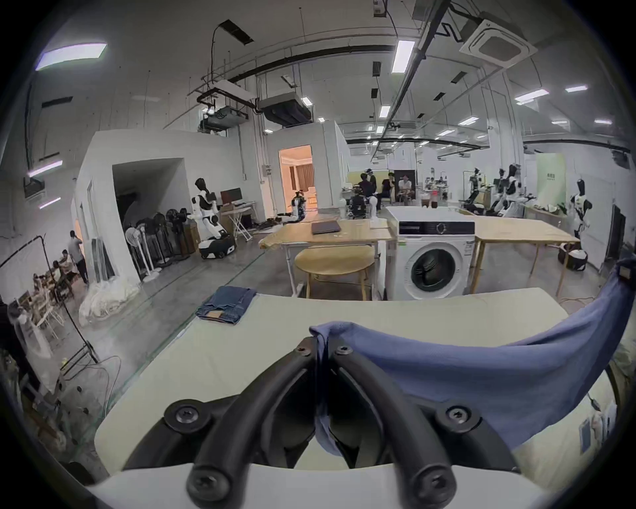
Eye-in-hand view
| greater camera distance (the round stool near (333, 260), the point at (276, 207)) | point at (276, 207) |
